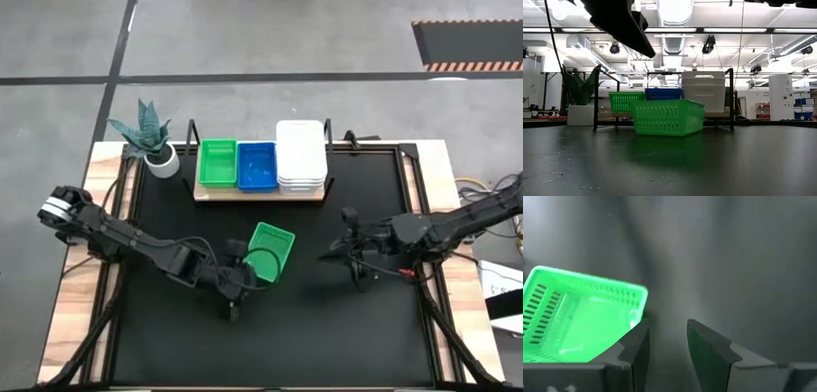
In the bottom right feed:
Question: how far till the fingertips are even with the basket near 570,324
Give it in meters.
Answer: 0.121m

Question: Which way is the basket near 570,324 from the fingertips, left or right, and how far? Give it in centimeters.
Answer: left: 12.6cm

